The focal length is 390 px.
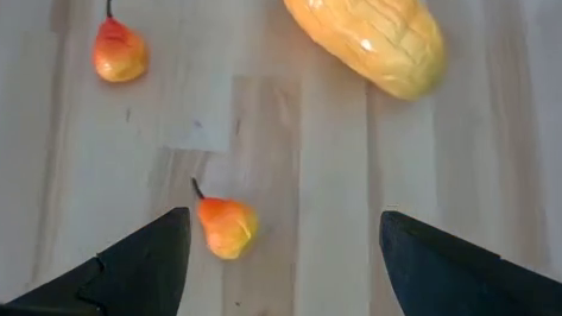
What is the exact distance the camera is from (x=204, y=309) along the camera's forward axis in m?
0.208

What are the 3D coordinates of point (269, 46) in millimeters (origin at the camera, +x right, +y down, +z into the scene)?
(-8, -70, 243)

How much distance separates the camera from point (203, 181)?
0.721 ft

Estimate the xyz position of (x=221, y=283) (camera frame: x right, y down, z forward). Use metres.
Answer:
(-0.034, 0.070, 0.212)

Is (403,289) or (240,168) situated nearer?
(403,289)

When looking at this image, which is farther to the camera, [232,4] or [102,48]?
[232,4]

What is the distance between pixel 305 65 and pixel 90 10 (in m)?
0.136

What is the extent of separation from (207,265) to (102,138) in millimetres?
93

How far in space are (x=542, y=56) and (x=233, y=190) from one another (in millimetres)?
242

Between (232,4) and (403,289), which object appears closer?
(403,289)

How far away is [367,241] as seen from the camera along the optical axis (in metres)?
0.235

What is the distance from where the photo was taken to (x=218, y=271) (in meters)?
0.213

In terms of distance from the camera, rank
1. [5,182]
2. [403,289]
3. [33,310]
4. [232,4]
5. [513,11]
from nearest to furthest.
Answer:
[33,310] < [403,289] < [5,182] < [232,4] < [513,11]

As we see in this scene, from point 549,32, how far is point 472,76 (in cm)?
7.7

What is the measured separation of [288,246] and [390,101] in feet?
0.376

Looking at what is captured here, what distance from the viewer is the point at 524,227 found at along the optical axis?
26.1 centimetres

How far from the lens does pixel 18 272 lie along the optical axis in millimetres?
189

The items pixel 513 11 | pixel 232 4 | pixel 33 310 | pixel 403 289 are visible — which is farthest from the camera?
pixel 513 11

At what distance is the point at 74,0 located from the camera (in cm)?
22.1

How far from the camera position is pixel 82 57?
0.216 metres

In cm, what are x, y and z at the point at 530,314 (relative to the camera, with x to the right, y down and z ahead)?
(3.7, 2.3, 6.0)

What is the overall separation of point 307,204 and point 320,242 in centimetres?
2.3

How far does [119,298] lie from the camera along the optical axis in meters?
0.061
